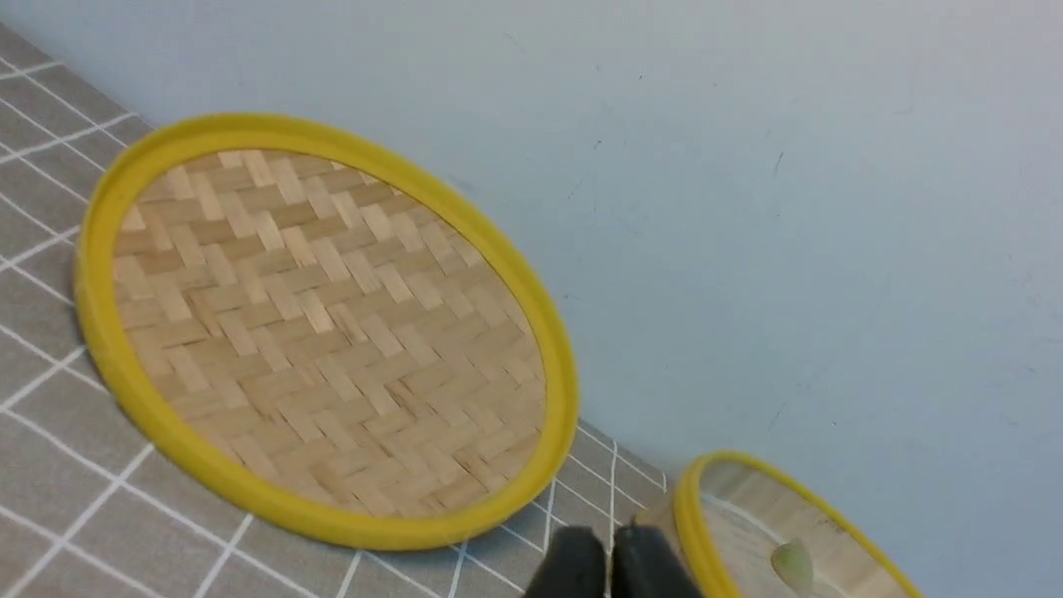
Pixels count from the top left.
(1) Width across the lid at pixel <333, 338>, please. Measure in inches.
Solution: The lid at pixel <333, 338>: about 9.7 in.
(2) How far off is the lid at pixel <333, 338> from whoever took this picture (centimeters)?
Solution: The depth is 43.4 cm.
